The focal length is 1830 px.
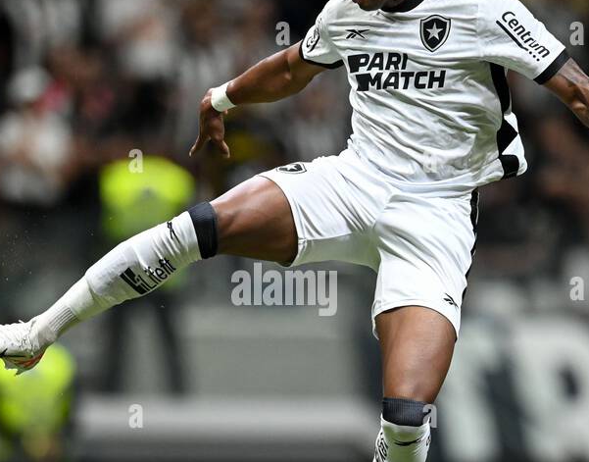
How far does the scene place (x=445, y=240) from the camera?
8.37 meters

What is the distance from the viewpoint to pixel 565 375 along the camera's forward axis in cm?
1471

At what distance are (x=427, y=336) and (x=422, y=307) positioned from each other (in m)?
0.15

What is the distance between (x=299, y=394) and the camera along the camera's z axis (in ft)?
47.0

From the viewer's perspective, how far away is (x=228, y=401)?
14.2m

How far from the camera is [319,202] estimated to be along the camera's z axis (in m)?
8.27

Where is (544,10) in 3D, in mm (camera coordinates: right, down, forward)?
(2286, -2013, 16921)

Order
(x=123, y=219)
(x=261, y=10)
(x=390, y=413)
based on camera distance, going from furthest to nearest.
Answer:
1. (x=261, y=10)
2. (x=123, y=219)
3. (x=390, y=413)

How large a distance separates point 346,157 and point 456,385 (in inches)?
250

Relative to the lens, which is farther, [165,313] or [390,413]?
[165,313]

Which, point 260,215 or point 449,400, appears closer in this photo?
point 260,215

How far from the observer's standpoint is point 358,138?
28.1 ft

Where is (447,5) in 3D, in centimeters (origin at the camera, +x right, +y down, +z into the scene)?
(68, -100, 821)

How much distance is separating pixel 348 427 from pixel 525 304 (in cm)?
173

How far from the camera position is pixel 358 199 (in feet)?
27.4

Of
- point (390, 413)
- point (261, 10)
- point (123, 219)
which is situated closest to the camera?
point (390, 413)

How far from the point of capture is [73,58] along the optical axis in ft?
52.6

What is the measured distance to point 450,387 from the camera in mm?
14631

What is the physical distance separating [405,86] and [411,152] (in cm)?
31

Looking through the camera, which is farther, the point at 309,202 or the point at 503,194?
the point at 503,194

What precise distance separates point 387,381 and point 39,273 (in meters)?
5.67

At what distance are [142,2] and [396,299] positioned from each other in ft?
29.8

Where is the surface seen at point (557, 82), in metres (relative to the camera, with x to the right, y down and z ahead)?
(1.14, -0.64, 8.00)
